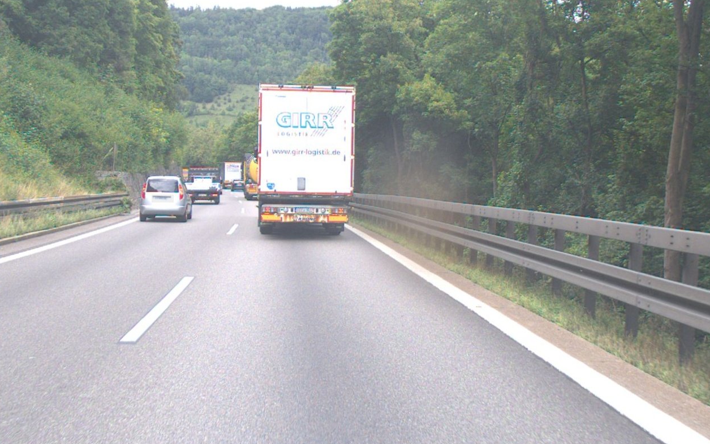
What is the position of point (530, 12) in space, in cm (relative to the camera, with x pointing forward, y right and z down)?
(2901, 556, -634)

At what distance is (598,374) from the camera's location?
293 inches

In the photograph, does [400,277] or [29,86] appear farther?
[29,86]

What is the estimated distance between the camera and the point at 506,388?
22.4 feet

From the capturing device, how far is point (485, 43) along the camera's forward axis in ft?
112

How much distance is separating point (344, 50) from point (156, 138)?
13.2 meters

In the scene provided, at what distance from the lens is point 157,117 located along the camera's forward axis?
2269 inches

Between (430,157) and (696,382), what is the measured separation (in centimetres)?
4237

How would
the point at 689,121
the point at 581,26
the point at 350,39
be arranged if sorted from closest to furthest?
the point at 689,121, the point at 581,26, the point at 350,39

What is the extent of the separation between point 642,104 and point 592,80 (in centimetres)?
405

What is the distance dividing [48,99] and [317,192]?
2135 centimetres

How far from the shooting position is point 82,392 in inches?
254

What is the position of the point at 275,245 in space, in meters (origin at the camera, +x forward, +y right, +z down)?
(21.97, -1.91, 0.53)

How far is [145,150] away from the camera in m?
50.7

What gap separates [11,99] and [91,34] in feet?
51.8

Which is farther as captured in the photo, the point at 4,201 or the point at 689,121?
the point at 4,201

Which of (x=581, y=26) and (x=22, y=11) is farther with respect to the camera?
(x=22, y=11)

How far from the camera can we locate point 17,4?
4968 centimetres

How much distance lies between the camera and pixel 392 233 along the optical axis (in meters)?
26.1

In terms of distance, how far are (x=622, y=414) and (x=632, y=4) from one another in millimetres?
23249

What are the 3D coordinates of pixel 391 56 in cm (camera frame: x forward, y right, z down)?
(4651, 186, -804)

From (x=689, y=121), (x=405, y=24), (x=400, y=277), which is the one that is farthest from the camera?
(x=405, y=24)

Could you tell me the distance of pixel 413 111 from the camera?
49.4 meters
